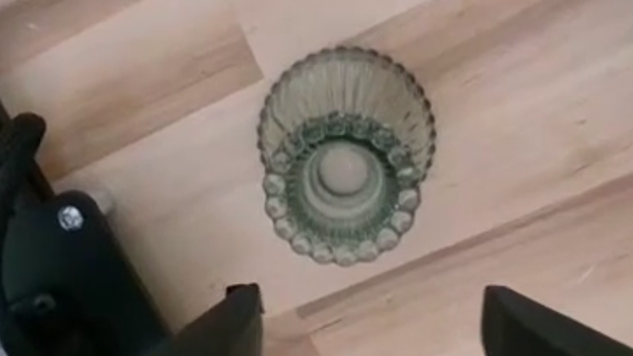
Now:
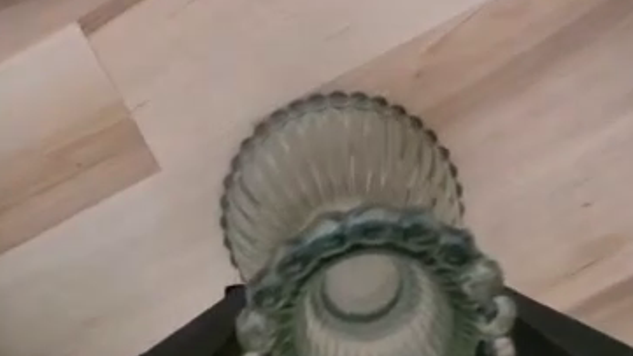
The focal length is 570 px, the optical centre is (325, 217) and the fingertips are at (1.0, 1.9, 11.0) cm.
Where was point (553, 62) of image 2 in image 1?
[565, 7]
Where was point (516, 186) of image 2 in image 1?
[529, 104]
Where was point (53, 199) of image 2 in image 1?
[184, 96]
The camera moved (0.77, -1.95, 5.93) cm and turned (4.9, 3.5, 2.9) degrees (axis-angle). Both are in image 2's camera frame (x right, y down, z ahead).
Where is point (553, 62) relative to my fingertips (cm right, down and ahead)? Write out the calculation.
Same point in image 1: (565, 7)
Lens distortion: small
With the camera's turn undone = (565, 7) rotated by (-4.9, -3.5, -2.9) degrees = (510, 54)
Parallax in x = 510 − 553 = -43 px
Pixels from centre = 510 − 325 = 185 px
Depth = (focal length × move right − pixels from centre × move ahead) ÷ parallax = (570 × 0.77 − 185 × 5.93) ÷ (-43) = (438.9 − 1097.05) ÷ (-43) = -658.15 ÷ (-43) = 15.3 cm
Right of the camera = (x − centre x) × depth ÷ focal length = (553 − 325) × 15.3 ÷ 570 = 6.1 cm
Down from the camera = (y − centre y) × depth ÷ focal length = (62 − 217) × 15.3 ÷ 570 = -4.2 cm
From the fingertips = (right, down, depth) − fingertips = (6.1, -4.2, 15.3) − (1.0, 1.9, 11.0) = (5.1, -6.1, 4.3) cm
Between the fingers? no
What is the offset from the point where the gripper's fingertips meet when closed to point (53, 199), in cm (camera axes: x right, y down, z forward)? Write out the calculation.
Same point in image 1: (184, 96)
Lens distortion: small
With the camera's turn undone = (184, 96) rotated by (-4.9, -3.5, -2.9) degrees = (144, 153)
Parallax in x = 144 − 53 = 91 px
Pixels from centre = 144 − 325 = -181 px
Depth = (focal length × move right − pixels from centre × move ahead) ÷ parallax = (570 × 0.77 − (-181) × 5.93) ÷ 91 = (438.9 − (-1073.33)) ÷ 91 = 1512.23 ÷ 91 = 16.6 cm
Right of the camera = (x − centre x) × depth ÷ focal length = (53 − 325) × 16.6 ÷ 570 = -7.9 cm
Down from the camera = (y − centre y) × depth ÷ focal length = (199 − 217) × 16.6 ÷ 570 = -0.5 cm
From the fingertips = (right, down, depth) − fingertips = (-7.9, -0.5, 16.6) − (1.0, 1.9, 11.0) = (-8.9, -2.4, 5.6) cm
Between the fingers? no
